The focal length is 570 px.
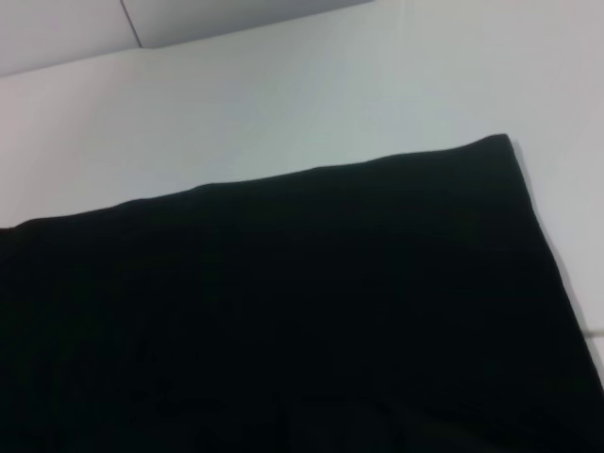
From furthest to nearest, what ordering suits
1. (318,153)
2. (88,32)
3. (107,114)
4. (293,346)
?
(88,32) → (107,114) → (318,153) → (293,346)

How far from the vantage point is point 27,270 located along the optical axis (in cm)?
45.4

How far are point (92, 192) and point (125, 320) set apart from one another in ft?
0.644

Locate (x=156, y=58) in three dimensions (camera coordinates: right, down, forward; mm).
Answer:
(-204, -229, 777)

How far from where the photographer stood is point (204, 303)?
0.372 meters

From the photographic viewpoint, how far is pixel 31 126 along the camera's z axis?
0.692 m

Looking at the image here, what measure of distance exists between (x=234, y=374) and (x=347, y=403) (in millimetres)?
69

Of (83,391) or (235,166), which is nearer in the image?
(83,391)

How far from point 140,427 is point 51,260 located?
8.00 inches

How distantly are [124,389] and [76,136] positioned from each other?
1.290 ft

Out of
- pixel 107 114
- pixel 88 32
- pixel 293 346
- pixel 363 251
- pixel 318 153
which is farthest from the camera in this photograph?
pixel 88 32

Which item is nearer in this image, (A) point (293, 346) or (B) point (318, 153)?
(A) point (293, 346)

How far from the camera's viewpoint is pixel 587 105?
44.8cm

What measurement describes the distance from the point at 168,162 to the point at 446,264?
303 millimetres

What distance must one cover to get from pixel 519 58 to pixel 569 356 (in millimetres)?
346

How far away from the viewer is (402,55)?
1.980 ft

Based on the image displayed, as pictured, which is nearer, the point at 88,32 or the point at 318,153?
the point at 318,153

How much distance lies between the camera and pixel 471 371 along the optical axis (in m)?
0.283

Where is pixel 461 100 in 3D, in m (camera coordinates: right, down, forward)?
(0.134, -0.112, 0.500)

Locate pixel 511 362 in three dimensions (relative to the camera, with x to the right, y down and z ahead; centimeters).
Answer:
(10.0, 6.6, 28.2)

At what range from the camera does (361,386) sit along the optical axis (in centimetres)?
29.2

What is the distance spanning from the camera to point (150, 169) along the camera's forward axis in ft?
1.768

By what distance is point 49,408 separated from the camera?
336 millimetres
